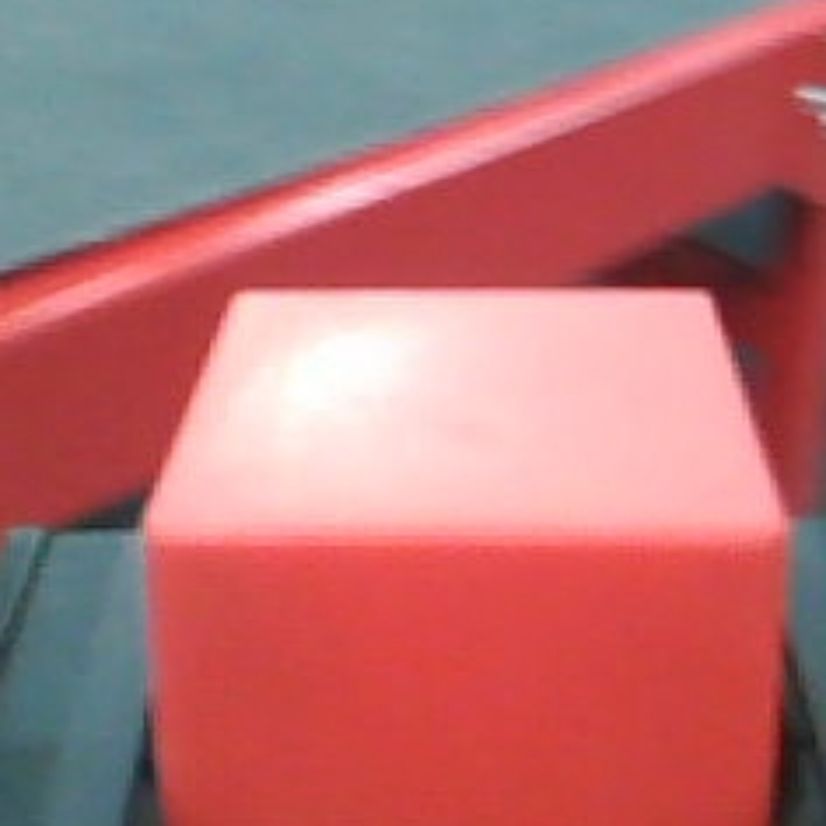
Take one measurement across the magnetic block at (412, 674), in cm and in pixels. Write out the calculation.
Actual span ≈ 3.4 cm
Edges: (153, 682), (782, 664)
Apparent span = sqrt((782 - 153)^2 + (682 - 664)^2) = 629 px
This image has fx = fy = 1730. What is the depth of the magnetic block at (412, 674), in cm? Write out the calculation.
Distance from the camera = focal length * actual span / apparent span = 1730 * 3.4 / 629 = 9.4 cm
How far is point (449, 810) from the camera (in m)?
0.099
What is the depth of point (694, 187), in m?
0.922
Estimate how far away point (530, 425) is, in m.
0.100
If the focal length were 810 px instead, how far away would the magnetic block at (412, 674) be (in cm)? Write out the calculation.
Distance from the camera = focal length * actual span / apparent span = 810 * 3.4 / 629 = 4.4 cm
